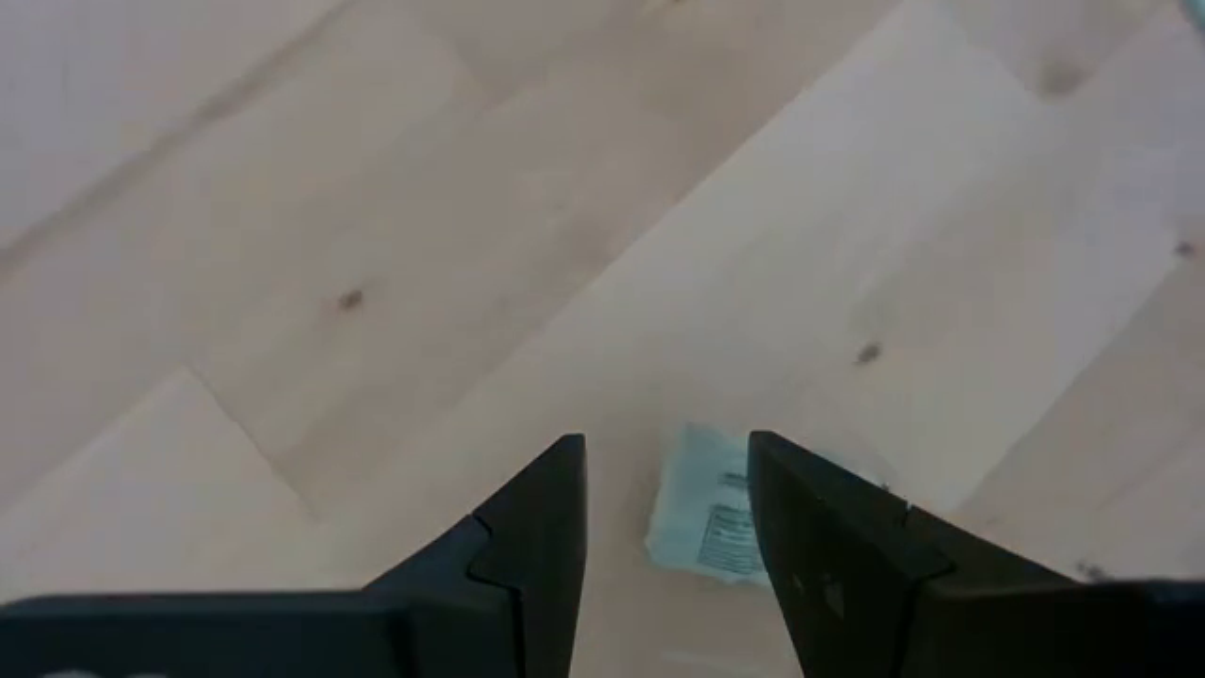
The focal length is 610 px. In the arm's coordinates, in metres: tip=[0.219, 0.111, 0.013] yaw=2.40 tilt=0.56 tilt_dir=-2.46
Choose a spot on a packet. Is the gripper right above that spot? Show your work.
Packet: pixel (712, 513)
Spot straight below the gripper: (644, 455)
Offset right in the image ≈ 0.014 m
Offset up in the image ≈ -0.012 m
Image right, in the arm's axes = (cos(yaw), sin(yaw)) = (cos(2.40), sin(2.40)) = (-0.737, 0.675)
Image up, in the arm's axes = (-sin(yaw), cos(yaw)) = (-0.675, -0.737)
Move = offset right * image right + offset up * image up = 0.014 * (-0.737, 0.675) + (-0.012) * (-0.675, -0.737) = (-0.002, 0.018) m
New position = tip + move = (0.219, 0.111) + (-0.002, 0.018) = (0.217, 0.129) m
Length of the move = sqrt((-0.002)^2 + 0.018^2) = 0.018 m
Lined up (within 0.02 m)? 0.018 < 0.02, so yes
